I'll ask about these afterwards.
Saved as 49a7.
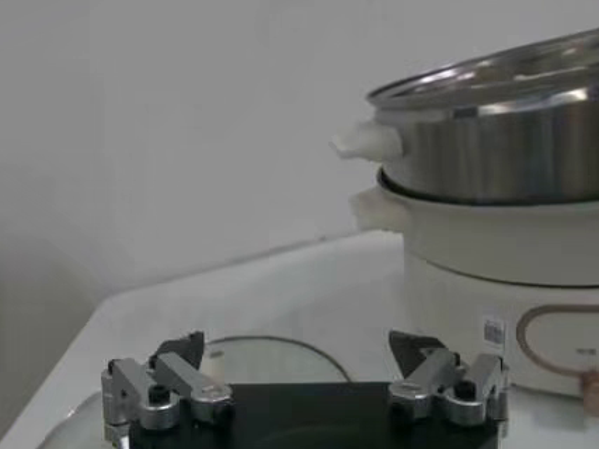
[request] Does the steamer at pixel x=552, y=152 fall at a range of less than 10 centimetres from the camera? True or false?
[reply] False
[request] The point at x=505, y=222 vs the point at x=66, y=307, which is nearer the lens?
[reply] Looks like the point at x=505, y=222.
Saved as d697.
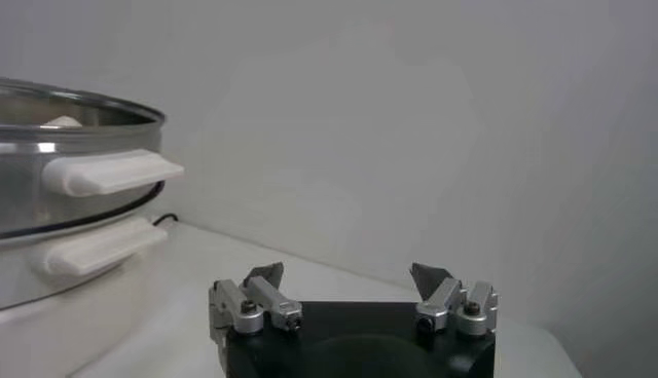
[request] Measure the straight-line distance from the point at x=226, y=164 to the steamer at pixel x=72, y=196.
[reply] I get 34.0 centimetres.
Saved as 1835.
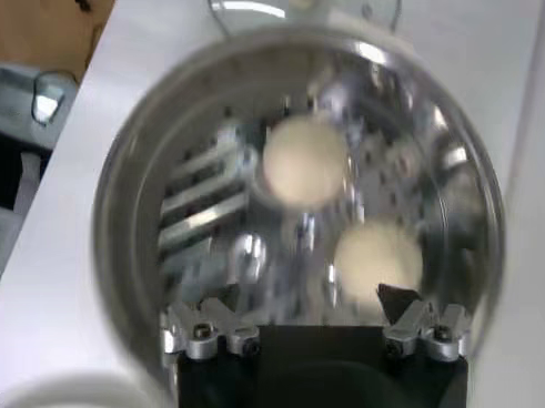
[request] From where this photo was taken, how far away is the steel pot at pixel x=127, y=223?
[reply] The camera is 29.5 centimetres from the steel pot at pixel x=127, y=223.
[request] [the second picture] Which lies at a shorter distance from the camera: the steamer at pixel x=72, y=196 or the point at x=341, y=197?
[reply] The steamer at pixel x=72, y=196 is nearer the lens.
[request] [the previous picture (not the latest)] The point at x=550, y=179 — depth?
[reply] That's 46.8 centimetres.
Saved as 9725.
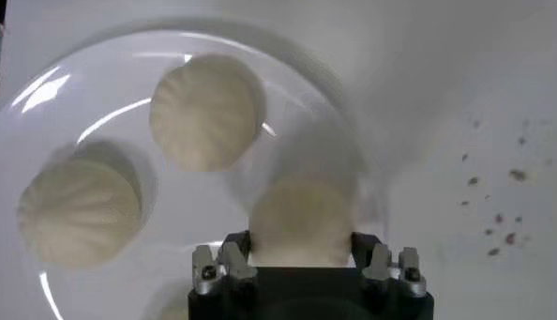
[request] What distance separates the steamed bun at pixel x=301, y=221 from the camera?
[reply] Looks like 21.9 centimetres.
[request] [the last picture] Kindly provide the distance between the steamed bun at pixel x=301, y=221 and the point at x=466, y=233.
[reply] approx 15.3 centimetres
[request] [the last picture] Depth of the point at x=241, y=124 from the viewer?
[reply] The point at x=241, y=124 sits about 22.3 centimetres away.
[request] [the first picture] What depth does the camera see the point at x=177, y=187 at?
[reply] 67.9 centimetres or so.
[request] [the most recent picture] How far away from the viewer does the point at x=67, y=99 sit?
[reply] Roughly 23.6 centimetres from the viewpoint.
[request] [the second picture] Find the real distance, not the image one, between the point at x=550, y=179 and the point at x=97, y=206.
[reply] ~53.2 centimetres
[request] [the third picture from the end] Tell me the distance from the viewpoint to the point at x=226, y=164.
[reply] It's 57.7 centimetres away.
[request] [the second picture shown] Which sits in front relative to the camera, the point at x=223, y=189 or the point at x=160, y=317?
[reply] The point at x=160, y=317 is the nearer one.
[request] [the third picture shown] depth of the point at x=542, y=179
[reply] Estimated at 50.2 centimetres.
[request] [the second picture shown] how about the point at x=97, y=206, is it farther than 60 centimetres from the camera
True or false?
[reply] False
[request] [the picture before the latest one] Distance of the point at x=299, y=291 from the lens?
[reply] The camera is 32.0 centimetres from the point at x=299, y=291.
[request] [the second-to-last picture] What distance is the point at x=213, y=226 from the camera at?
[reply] It's 32.0 centimetres away.
